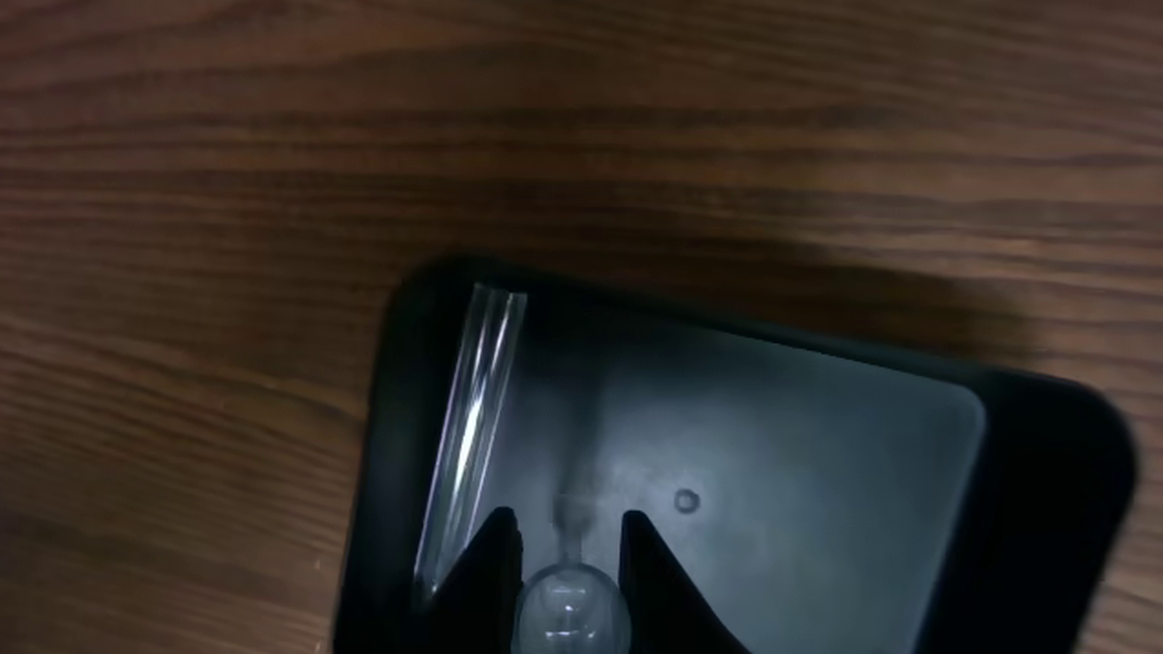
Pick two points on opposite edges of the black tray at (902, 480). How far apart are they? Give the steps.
Actual size ≈ 19.0 cm
Edge pixels: (365, 449), (1101, 567)
Size in pixels = √((1101 − 365)² + (567 − 449)²) = 745 px
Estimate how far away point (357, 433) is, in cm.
20.0
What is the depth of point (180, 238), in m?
0.198
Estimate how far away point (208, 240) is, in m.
0.197
